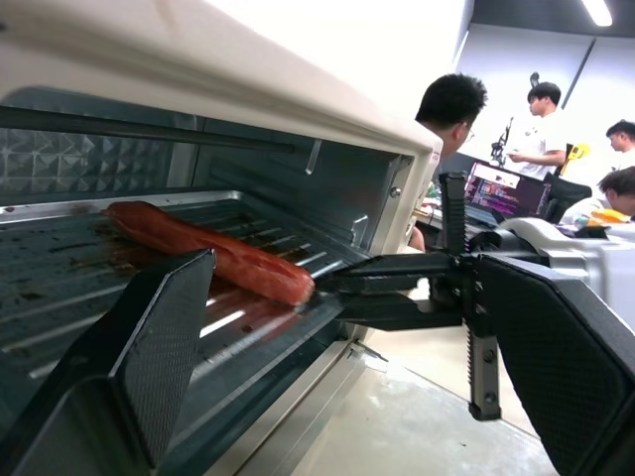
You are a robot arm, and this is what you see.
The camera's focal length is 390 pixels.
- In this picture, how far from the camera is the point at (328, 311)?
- 19.4 centimeters
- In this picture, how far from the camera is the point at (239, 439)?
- 19.2 centimeters
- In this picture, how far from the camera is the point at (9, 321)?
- 15.8 centimeters
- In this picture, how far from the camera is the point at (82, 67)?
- 7.3 centimeters
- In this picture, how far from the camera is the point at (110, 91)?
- 8.6 centimeters
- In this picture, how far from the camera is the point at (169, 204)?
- 33.2 centimeters
